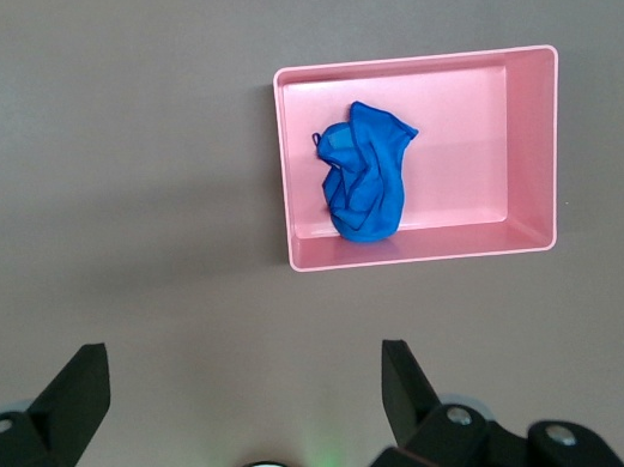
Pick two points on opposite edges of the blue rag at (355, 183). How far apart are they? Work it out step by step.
True size ≈ 17.9 cm
Edge pixels: (345, 238), (371, 107)
Size in pixels = √((371 - 345)² + (238 - 107)²) = 134 px
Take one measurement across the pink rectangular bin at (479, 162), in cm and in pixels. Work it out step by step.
True size ≈ 33.7 cm
Edge pixels: (282, 170), (556, 147)
Size in pixels = √((556 - 282)² + (170 - 147)²) = 275 px
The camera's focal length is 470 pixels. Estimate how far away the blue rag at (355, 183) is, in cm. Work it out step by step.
Distance from the camera = focal length · true size / size in pixels = 470 · 17.9 / 134 = 62.8 cm
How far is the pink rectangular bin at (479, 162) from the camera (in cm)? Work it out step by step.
Distance from the camera = focal length · true size / size in pixels = 470 · 33.7 / 275 = 57.6 cm
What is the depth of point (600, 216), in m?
0.646
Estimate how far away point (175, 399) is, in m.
0.704
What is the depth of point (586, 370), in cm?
68.9
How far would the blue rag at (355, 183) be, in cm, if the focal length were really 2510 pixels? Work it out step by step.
Distance from the camera = focal length · true size / size in pixels = 2510 · 17.9 / 134 = 335.3 cm
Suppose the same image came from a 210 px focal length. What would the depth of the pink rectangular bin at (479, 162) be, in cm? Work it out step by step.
Distance from the camera = focal length · true size / size in pixels = 210 · 33.7 / 275 = 25.7 cm
